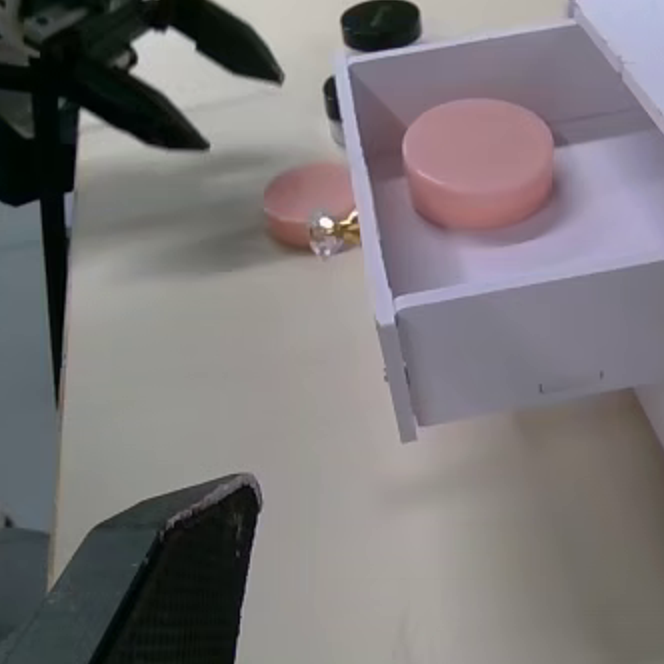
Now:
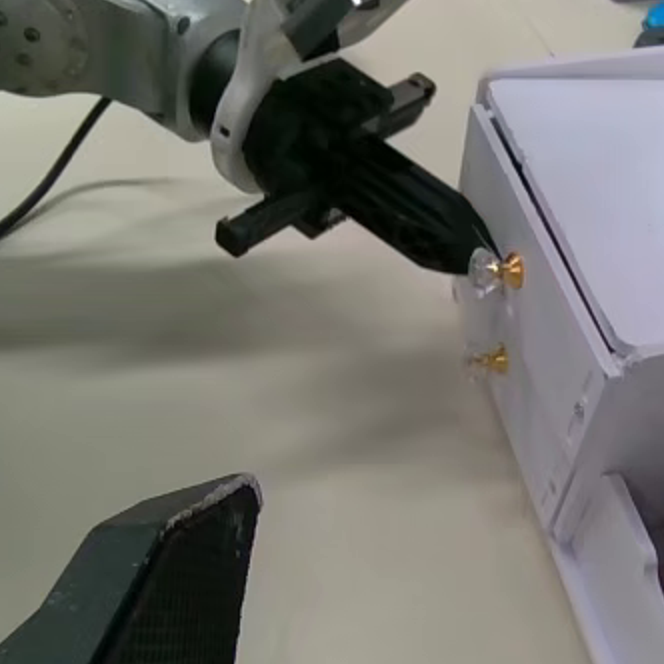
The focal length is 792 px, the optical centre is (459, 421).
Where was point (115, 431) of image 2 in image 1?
[217, 426]
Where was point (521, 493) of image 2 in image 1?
[657, 455]
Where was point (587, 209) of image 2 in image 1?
out of view
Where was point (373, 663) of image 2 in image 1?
[503, 651]
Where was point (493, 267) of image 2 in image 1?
moved
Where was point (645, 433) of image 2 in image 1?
out of view
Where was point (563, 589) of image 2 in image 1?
out of view
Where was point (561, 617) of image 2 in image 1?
out of view
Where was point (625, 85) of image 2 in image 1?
out of view
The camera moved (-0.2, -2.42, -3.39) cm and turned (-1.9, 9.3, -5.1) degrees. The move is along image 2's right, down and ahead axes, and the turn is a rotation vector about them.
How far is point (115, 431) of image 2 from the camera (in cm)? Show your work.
In image 1: (217, 426)
Lens distortion: small
With the camera's turn undone = (217, 426) rotated by (1.9, -9.3, 5.1) degrees = (69, 370)
Parallax in y = 370 - 431 = -61 px
Pixels from centre = 370 - 421 = -51 px
Depth = (focal length * move down - pixels from centre * move ahead) / parallax = (792 * (-2.42) - (-51) * (-3.39)) / (-61) = (-1916.64 - 172.89) / (-61) = -2089.53 / (-61) = 34.3 cm
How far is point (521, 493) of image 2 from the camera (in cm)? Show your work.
In image 1: (657, 455)
Lens distortion: small
With the camera's turn undone = (657, 455) rotated by (1.9, -9.3, 5.1) degrees = (522, 440)
Parallax in y = 440 - 493 = -53 px
Pixels from centre = 440 - 421 = 19 px
Depth = (focal length * move down - pixels from centre * move ahead) / parallax = (792 * (-2.42) - 19 * (-3.39)) / (-53) = (-1916.64 - (-64.41)) / (-53) = -1852.23 / (-53) = 34.9 cm
